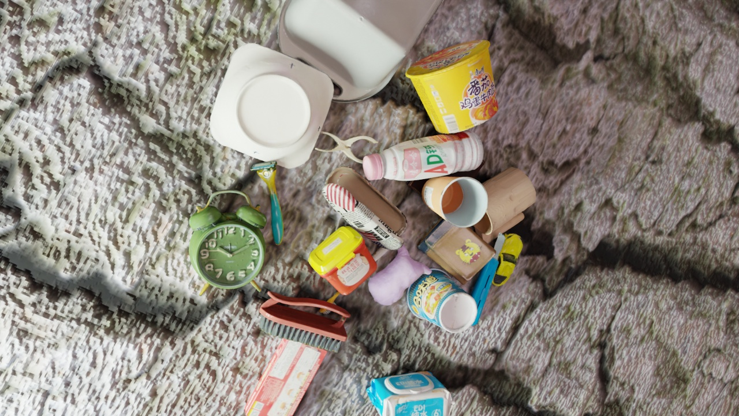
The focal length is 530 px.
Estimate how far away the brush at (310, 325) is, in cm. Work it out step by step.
Edges: (259, 309), (346, 333)
True size across the line of sight ≈ 14.7 cm
Size in pixels = √((346 − 259)² + (333 − 309)²) = 90 px
Distance from the camera = focal length × true size ÷ size in pixels = 530 × 14.7 ÷ 90 = 86.6 cm
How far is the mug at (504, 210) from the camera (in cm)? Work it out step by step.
Edges: (473, 226), (533, 185)
True size across the line of sight ≈ 13.1 cm
Size in pixels = √((533 − 473)² + (226 − 185)²) = 73 px
Distance from the camera = focal length × true size ÷ size in pixels = 530 × 13.1 ÷ 73 = 95.1 cm
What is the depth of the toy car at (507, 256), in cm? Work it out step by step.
Edges: (514, 233), (500, 286)
True size across the line of sight ≈ 10.1 cm
Size in pixels = √((514 − 500)² + (286 − 233)²) = 55 px
Distance from the camera = focal length × true size ÷ size in pixels = 530 × 10.1 ÷ 55 = 97.3 cm
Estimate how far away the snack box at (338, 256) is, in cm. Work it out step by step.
Edges: (319, 275), (363, 237)
True size across the line of sight ≈ 9.4 cm
Size in pixels = √((363 − 319)² + (275 − 237)²) = 58 px
Distance from the camera = focal length × true size ÷ size in pixels = 530 × 9.4 ÷ 58 = 85.9 cm
